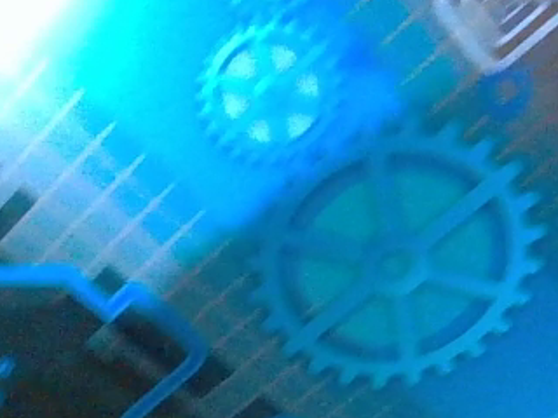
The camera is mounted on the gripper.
[request] What distance is pixel (189, 321) from the camera at? I need it in centimeters.
[reply] Estimated at 67.6 centimeters.
[request] depth from camera for pixel (231, 413)
I need it in centimeters.
[reply] Somewhere near 71.9 centimeters.
[request] Between pixel (231, 413) and pixel (354, 68), how far is it? I need it in centimeters.
[reply] The distance is about 38.0 centimeters.
[request] quick q: pixel (241, 169) under 100 centimeters from the cam?
[reply] Yes.
[request] How far back from the lens is pixel (149, 166)? I need it in centimeters.
[reply] The depth is 61.7 centimeters.
[request] Measure how far pixel (316, 229) and pixel (189, 321) are from each other. I need it in centimeters.
[reply] Somewhere around 15.9 centimeters.
[request] need distance pixel (149, 166) to pixel (199, 232)
I need it in centimeters.
[reply] Looks like 7.8 centimeters.
